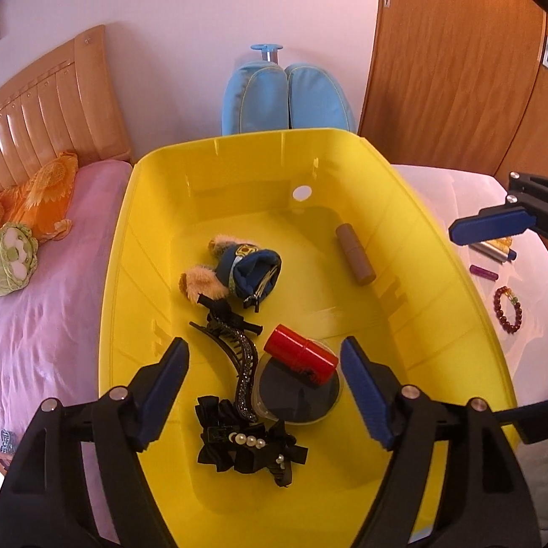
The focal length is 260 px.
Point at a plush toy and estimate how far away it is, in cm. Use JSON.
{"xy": [245, 272], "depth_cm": 21.4}
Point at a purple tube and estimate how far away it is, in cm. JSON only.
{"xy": [477, 271], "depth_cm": 27.8}
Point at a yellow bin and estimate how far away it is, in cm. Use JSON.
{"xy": [421, 320], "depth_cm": 19.1}
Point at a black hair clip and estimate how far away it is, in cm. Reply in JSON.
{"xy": [227, 324], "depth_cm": 21.5}
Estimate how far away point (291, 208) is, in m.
0.330
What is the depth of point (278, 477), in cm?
15.0
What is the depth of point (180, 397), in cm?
20.8
